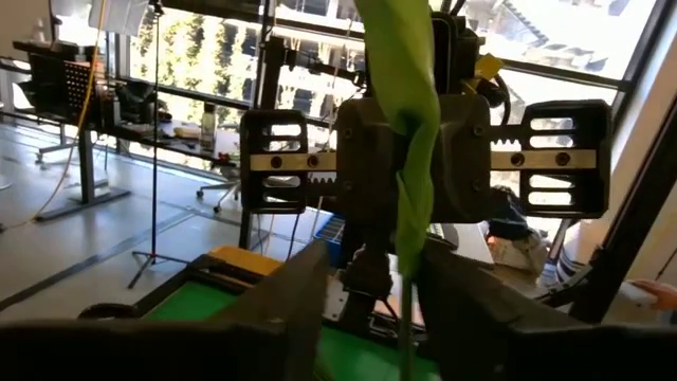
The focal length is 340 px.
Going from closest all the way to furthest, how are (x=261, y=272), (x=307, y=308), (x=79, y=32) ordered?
1. (x=307, y=308)
2. (x=261, y=272)
3. (x=79, y=32)

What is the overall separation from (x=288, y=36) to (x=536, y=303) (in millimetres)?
3372

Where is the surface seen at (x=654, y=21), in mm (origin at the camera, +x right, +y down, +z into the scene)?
(2296, -1266, 2503)

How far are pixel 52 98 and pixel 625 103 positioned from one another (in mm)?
3983

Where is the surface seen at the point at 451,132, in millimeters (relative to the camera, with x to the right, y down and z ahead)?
(47, -26, 146)

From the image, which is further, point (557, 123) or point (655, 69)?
point (655, 69)

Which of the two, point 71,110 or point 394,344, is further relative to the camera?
point 71,110

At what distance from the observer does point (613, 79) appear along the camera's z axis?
2.71 meters

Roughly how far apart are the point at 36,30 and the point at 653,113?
16.343 ft

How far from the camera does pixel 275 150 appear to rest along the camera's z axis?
18.7 cm

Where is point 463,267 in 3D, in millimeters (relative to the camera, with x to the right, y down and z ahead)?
(29, 18, 82)

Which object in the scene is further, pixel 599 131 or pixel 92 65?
pixel 92 65

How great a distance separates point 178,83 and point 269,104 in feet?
9.34

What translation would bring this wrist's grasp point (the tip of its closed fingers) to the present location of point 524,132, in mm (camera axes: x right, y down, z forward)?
(77, -48, 53)

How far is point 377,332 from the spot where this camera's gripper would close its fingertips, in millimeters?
591

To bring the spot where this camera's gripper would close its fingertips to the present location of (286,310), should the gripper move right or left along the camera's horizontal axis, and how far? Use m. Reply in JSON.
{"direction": "left", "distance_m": 0.020}

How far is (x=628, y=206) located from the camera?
493 millimetres

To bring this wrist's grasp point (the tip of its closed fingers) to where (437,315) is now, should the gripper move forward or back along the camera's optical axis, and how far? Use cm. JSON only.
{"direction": "back", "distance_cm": 2.3}

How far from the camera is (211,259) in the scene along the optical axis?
77.9cm

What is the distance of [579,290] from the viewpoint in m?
0.55

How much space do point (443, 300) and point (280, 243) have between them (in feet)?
8.42

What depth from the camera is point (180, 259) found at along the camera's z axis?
219.7 centimetres

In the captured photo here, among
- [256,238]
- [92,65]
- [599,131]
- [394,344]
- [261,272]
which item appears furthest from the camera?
[256,238]

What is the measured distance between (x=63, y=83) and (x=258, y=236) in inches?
58.94

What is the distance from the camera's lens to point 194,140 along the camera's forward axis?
207.1 cm

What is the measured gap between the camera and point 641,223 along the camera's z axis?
49.0cm

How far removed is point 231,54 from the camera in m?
3.21
